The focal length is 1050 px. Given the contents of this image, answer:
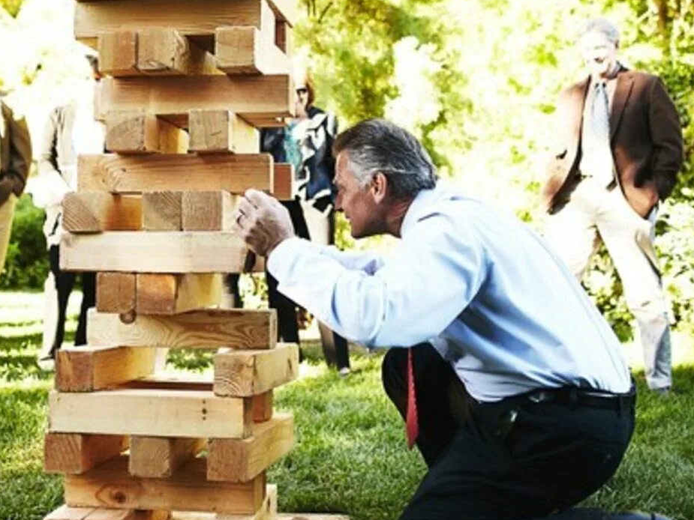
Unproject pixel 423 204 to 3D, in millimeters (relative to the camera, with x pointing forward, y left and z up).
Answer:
(3097, -223, 165)

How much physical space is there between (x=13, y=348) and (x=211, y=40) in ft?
17.8

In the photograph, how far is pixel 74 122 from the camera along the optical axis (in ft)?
23.3

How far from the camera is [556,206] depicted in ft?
21.8

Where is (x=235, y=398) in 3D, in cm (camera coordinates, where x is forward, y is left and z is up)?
(312, 33, -41)

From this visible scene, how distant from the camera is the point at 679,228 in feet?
29.9

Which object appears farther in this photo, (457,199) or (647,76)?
(647,76)

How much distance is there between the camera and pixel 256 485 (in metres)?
3.31

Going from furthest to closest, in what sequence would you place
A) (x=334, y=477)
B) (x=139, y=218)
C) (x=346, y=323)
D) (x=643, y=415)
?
(x=643, y=415) > (x=334, y=477) > (x=139, y=218) > (x=346, y=323)

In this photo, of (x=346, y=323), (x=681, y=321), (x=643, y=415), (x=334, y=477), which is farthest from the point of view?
(x=681, y=321)

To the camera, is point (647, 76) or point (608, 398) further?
point (647, 76)

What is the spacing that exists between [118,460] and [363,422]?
84.9 inches

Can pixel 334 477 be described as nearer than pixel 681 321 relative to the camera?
Yes

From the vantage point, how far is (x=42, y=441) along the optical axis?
4833 millimetres

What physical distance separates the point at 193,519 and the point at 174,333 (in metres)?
0.87

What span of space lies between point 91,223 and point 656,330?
412 centimetres

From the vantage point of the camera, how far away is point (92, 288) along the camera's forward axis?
691 cm

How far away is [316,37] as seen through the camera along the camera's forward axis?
22.6 m

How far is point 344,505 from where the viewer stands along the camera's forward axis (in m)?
4.04

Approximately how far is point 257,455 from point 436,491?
0.54 meters

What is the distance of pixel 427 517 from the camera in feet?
10.5

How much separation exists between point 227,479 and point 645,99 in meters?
4.18

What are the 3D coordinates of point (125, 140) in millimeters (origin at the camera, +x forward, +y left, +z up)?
(3165, 675, 365)
